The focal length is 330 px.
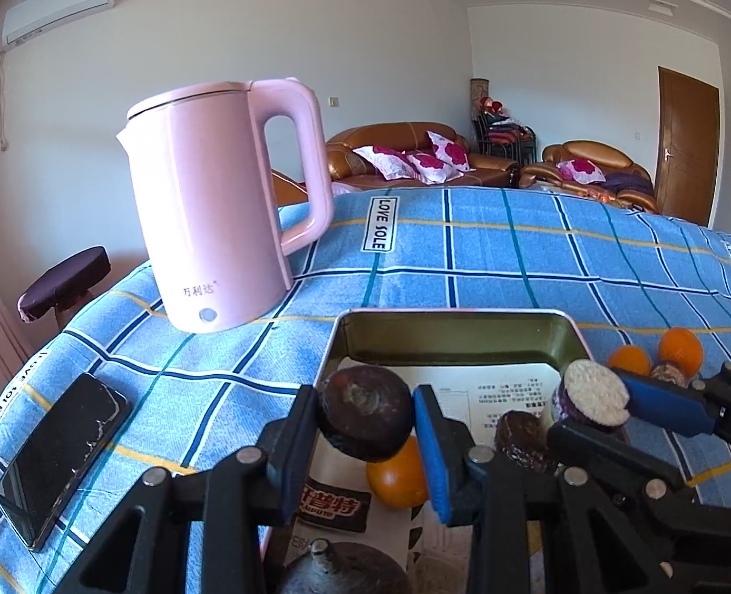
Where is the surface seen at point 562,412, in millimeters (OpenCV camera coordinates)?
(69, 40, 92)

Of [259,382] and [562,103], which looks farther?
[562,103]

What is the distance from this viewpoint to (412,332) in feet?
0.676

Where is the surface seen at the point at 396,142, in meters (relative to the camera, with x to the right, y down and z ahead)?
(0.271, -1.362, 2.593)

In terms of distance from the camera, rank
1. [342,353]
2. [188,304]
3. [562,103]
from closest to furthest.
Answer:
[342,353] → [188,304] → [562,103]

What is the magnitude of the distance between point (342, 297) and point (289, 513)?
9.45 inches

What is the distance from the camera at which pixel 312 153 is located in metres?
0.264

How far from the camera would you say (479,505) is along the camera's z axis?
0.061 metres

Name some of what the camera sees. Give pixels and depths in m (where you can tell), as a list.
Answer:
- black phone (58, 458)
- blue checked cloth (533, 253): 0.319 m
- dark round fruit (364, 419): 0.104 m
- pink kettle (216, 200): 0.235 m
- pink metal tray (454, 321): 0.196 m

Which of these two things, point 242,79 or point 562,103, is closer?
point 242,79

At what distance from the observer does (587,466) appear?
2.89 inches

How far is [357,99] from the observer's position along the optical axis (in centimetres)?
251.0

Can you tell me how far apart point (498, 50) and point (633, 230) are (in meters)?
4.495

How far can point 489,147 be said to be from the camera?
3.432m

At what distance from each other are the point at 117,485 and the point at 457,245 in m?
0.372

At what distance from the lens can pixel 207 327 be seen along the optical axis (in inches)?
10.42

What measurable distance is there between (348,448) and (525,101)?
4.578 meters

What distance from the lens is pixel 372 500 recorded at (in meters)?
0.135
